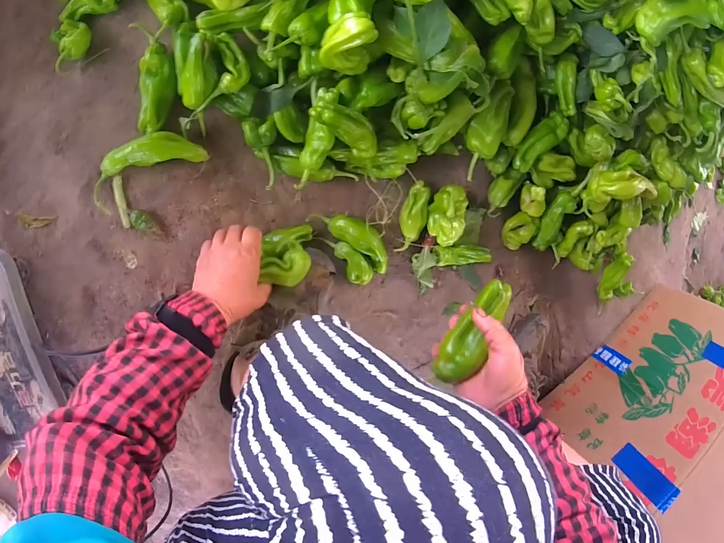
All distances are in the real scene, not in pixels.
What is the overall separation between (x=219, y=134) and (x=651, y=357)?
2.719 feet

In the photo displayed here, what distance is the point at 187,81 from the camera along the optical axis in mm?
358

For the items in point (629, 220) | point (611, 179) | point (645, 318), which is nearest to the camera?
point (611, 179)

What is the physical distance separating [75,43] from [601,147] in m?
0.712

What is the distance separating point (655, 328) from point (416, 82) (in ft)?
2.253

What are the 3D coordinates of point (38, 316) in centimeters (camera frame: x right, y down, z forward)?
(-47.8, 6.7, 41.2)

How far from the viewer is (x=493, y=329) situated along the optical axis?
34.5 centimetres

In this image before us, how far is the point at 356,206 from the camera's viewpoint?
1.699ft

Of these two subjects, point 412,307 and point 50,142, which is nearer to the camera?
point 50,142

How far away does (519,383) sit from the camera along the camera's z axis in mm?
326

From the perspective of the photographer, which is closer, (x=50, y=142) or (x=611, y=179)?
(x=50, y=142)

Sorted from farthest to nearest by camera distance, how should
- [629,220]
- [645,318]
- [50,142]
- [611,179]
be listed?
[645,318]
[629,220]
[611,179]
[50,142]

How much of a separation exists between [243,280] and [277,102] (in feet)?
0.702

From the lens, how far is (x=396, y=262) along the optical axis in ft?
1.807

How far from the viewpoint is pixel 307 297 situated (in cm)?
47.6

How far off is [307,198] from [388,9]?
271 mm

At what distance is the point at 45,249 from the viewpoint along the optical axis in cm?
39.7

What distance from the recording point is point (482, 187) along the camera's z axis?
1.809 ft

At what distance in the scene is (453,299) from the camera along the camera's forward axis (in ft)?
1.924

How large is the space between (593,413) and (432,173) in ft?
1.681

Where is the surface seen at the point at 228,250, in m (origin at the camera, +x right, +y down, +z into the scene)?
(-0.147, -0.023, 0.402)

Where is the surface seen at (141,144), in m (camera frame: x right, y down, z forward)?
(-0.257, -0.155, 0.380)

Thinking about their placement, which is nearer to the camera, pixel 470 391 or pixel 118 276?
pixel 470 391
